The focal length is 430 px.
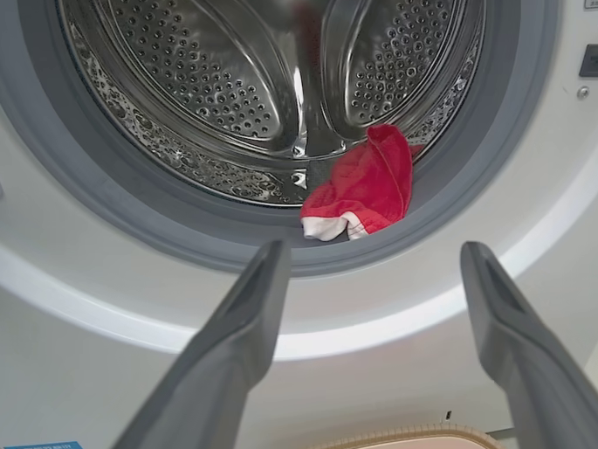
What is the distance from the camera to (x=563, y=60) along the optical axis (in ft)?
0.807

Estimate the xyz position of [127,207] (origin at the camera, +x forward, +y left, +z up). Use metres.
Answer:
(0.315, 0.114, 0.012)

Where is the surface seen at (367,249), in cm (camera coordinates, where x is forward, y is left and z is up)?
(33.9, -5.6, -2.0)

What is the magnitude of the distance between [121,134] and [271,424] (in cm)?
29.0

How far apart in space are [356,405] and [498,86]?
315mm

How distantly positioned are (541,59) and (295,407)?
357 millimetres

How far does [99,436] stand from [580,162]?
1.511 feet

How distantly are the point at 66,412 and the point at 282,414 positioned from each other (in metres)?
0.177

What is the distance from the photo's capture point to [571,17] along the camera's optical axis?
22.9 centimetres

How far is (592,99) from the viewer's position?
0.256m

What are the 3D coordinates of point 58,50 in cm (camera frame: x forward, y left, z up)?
(28.7, 14.6, 10.8)

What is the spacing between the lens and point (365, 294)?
364 mm

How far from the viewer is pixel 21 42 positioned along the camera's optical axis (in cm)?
26.0

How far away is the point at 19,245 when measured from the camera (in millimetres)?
329

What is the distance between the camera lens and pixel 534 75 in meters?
0.253

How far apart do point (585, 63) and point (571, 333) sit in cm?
25.9

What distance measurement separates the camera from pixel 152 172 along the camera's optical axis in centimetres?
33.4

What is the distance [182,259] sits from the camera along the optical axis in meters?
0.335
